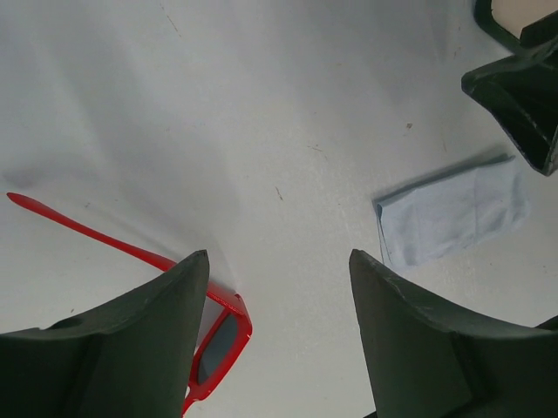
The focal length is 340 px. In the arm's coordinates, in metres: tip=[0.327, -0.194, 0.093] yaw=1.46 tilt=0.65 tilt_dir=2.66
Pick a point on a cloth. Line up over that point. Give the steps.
Cloth: at (429, 221)
Going straight down, the gripper lands at: (247, 206)
Gap right in the image ≈ 0.145 m
Gap up in the image ≈ -0.024 m
Image right, in the arm's axes = (cos(yaw), sin(yaw)) = (cos(1.46), sin(1.46)) = (0.111, 0.994)
Image up, in the arm's axes = (-sin(yaw), cos(yaw)) = (-0.994, 0.111)
Move = gap right × image right + gap up × image up = 0.145 × (0.111, 0.994) + (-0.024) × (-0.994, 0.111) = (0.040, 0.141) m
New position = tip + move = (0.327, -0.194) + (0.040, 0.141) = (0.367, -0.053) m
Length of the move = √(0.040² + 0.141²) = 0.147 m
Already lined up (within 0.02 m)? 0.147 ≥ 0.02, so no
